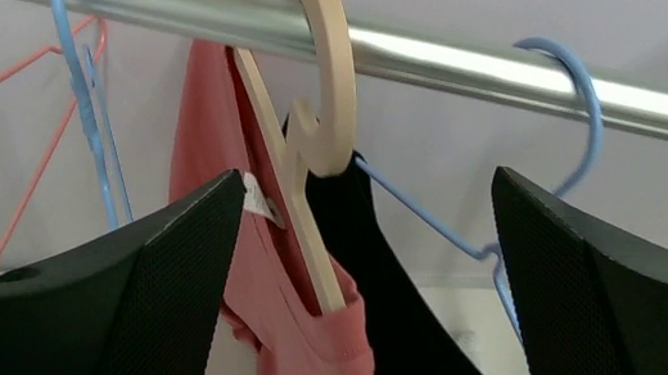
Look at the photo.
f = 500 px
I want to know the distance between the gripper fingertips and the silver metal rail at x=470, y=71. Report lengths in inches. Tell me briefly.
Estimated at 1.9in.
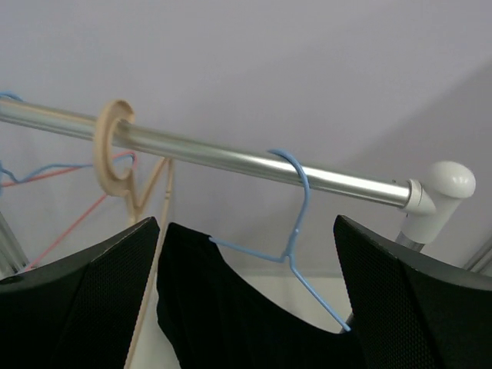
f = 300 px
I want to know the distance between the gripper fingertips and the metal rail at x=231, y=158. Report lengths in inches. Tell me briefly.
Estimated at 3.1in.
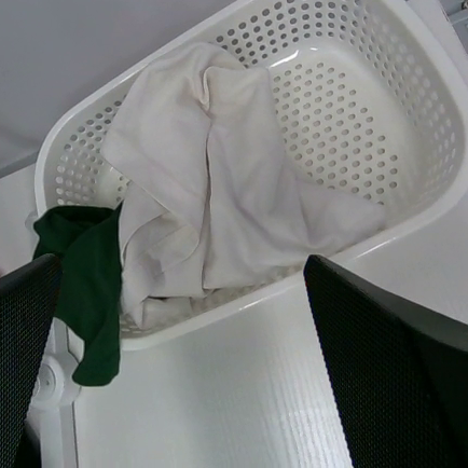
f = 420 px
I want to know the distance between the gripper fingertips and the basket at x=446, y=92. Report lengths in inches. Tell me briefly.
Estimated at 10.2in.
